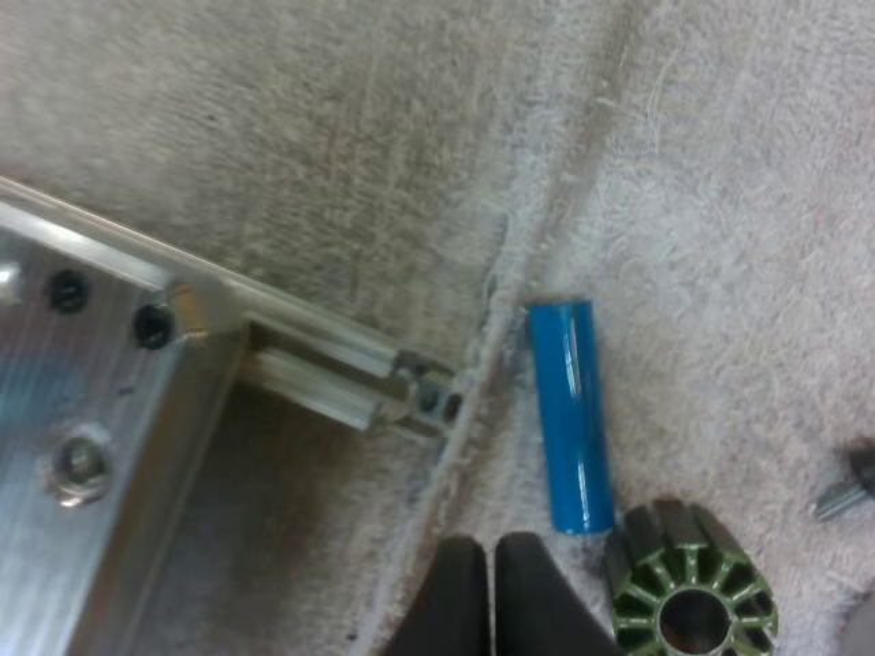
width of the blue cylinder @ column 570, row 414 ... 1.7 cm
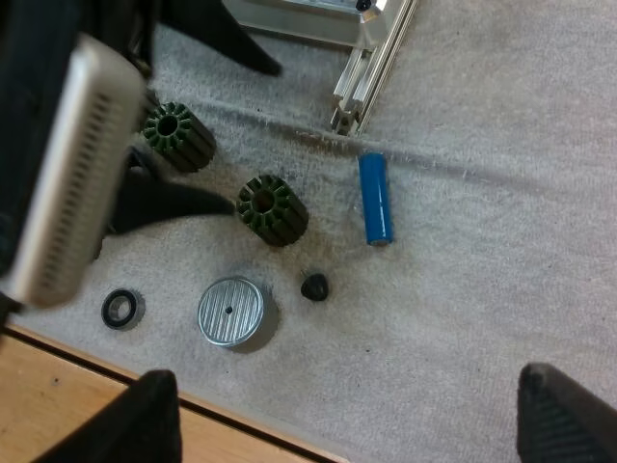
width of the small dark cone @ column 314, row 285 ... 1.9 cm
